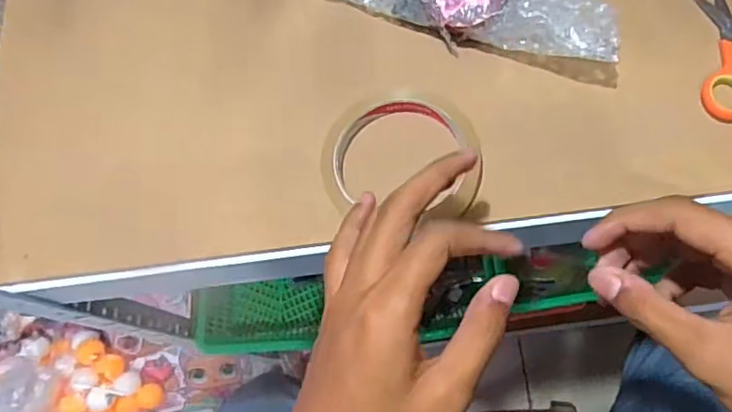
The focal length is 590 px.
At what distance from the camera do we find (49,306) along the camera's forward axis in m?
0.430

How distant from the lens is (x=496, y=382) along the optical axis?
1001mm

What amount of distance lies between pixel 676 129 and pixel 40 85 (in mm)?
415

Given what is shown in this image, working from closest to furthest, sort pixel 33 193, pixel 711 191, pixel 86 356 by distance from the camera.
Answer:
1. pixel 711 191
2. pixel 33 193
3. pixel 86 356

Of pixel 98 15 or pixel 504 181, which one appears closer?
pixel 504 181

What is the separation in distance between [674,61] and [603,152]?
0.082 m

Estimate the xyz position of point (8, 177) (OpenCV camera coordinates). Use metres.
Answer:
(-0.217, -0.019, 0.407)

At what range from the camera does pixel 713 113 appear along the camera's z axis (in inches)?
13.47

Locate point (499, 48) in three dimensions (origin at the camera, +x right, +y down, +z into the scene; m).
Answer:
(0.090, -0.106, 0.382)

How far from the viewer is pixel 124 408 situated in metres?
1.037

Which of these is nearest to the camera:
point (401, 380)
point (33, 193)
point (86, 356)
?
point (401, 380)

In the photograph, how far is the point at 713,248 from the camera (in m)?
0.226

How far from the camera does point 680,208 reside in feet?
0.782

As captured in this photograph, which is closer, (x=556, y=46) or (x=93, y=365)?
(x=556, y=46)

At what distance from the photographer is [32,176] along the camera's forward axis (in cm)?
41.0

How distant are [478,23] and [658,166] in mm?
146

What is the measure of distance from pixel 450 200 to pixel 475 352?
4.78 inches

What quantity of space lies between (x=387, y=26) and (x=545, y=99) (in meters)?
0.121

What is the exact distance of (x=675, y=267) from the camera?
285 millimetres

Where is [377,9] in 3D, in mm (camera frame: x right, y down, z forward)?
(10, -135, 402)

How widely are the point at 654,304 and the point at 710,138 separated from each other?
15.7 cm

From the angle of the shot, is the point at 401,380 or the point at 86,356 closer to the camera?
the point at 401,380

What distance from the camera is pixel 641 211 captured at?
9.78 inches
